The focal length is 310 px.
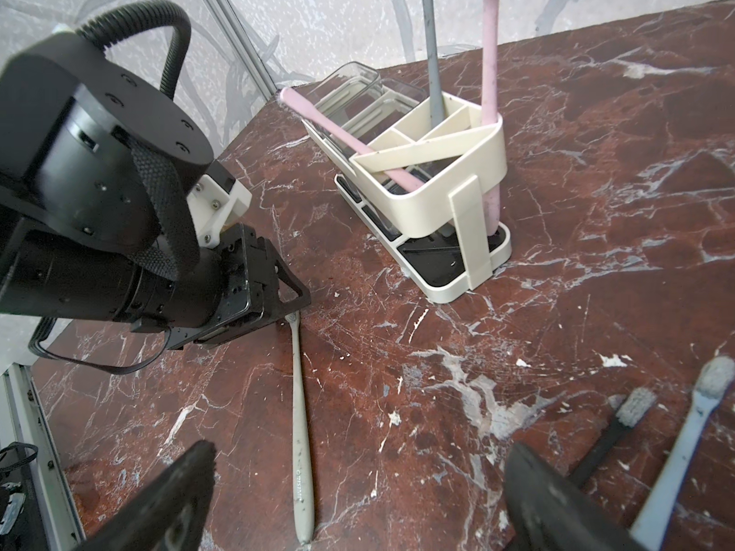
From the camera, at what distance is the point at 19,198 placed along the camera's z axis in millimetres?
119

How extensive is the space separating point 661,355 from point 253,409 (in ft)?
0.98

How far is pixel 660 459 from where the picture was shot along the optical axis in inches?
6.56

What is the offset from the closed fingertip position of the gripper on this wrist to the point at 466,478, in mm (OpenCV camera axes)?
(63, 65, 98)

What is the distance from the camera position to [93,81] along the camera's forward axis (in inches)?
4.48

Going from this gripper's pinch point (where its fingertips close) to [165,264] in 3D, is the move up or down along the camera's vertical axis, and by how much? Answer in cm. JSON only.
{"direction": "up", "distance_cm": 5.7}

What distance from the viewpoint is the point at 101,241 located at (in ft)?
0.44

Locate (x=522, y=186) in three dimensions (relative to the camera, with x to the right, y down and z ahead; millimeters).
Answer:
(145, -78, 299)

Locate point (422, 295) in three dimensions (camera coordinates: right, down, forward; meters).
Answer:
(0.048, 0.016, 0.276)

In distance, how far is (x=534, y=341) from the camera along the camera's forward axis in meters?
0.22

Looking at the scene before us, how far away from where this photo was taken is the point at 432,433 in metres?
0.21

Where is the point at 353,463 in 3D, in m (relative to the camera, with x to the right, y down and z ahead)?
(-0.010, 0.125, 0.220)

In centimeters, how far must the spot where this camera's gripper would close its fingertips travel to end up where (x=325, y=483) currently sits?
15.6

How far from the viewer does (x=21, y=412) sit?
41.9 centimetres

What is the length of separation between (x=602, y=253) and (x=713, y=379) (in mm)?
96

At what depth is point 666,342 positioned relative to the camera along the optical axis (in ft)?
0.63

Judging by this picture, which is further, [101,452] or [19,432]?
[19,432]

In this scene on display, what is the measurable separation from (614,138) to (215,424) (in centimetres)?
43.9

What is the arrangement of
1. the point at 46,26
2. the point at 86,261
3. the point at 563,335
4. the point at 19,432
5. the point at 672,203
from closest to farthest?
the point at 86,261, the point at 563,335, the point at 672,203, the point at 19,432, the point at 46,26

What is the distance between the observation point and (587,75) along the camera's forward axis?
34.6 centimetres

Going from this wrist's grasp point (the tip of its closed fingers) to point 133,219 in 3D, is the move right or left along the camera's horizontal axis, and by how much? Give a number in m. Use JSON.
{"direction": "left", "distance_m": 0.103}

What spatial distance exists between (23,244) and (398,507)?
237mm

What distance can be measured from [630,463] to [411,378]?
12.8cm

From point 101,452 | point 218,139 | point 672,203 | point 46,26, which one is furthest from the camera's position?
point 218,139

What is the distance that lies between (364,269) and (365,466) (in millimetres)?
165

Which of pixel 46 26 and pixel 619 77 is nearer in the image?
pixel 619 77
